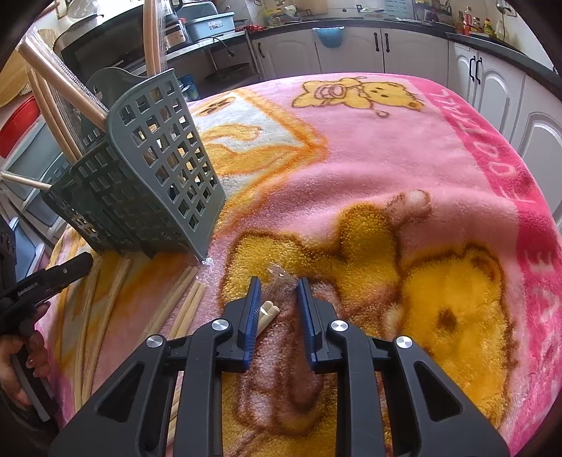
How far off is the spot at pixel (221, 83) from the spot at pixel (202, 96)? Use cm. roughly 14.5 cm
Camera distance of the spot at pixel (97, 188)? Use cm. roughly 10.3 cm
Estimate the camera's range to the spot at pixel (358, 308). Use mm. roughly 106 mm
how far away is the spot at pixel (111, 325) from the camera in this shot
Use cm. roughly 13.1 cm
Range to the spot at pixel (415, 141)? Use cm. roughly 17.7 cm
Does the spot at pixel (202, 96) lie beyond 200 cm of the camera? no
